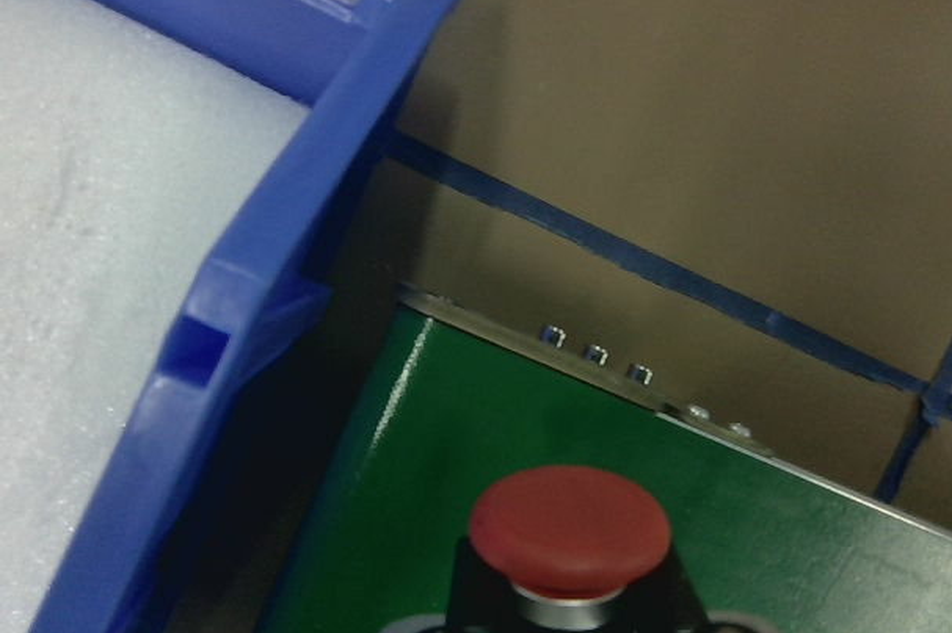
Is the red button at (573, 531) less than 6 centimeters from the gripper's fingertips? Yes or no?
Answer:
Yes.
